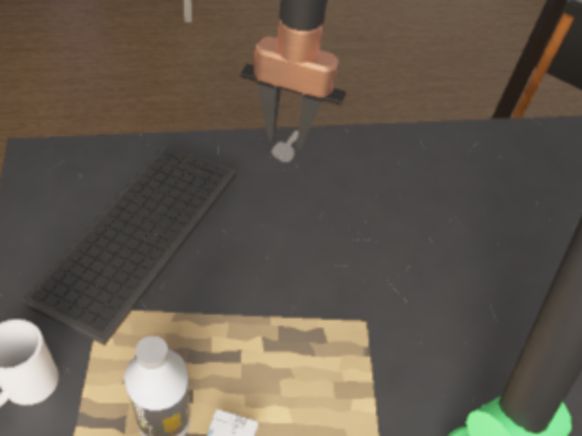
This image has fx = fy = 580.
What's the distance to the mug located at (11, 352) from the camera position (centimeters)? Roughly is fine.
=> 66
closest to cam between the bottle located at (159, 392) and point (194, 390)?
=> bottle located at (159, 392)
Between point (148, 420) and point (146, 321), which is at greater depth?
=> point (146, 321)
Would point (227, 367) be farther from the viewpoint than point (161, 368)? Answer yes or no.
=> yes
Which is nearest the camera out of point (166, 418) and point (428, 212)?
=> point (166, 418)
